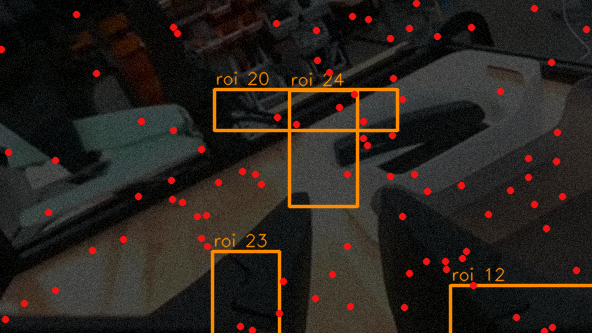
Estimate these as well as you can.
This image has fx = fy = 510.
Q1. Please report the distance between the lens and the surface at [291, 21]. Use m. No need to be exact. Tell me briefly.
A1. The depth of the surface at [291, 21] is 2.5m.

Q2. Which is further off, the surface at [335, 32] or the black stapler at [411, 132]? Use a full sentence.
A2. Between the surface at [335, 32] and the black stapler at [411, 132], the one lying at greater depth is the surface at [335, 32].

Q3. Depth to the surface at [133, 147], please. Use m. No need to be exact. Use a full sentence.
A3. Seen from the camera, the surface at [133, 147] lies at a depth of 0.3m.

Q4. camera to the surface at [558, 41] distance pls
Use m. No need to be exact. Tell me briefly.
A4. From the lens, the surface at [558, 41] is about 3.0m away.

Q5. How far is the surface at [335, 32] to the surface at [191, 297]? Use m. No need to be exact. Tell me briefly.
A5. Straight-line distance, the surface at [335, 32] to the surface at [191, 297]: 2.7m.

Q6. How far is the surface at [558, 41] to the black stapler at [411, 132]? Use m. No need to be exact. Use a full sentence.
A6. The distance of the surface at [558, 41] from the black stapler at [411, 132] is about 2.9m.

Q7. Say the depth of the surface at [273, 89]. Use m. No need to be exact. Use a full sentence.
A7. Seen from the camera, the surface at [273, 89] lies at a depth of 2.6m.

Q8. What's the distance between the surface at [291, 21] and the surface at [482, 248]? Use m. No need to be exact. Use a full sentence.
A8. Taking depth into account, the surface at [291, 21] and the surface at [482, 248] are 2.5m apart.

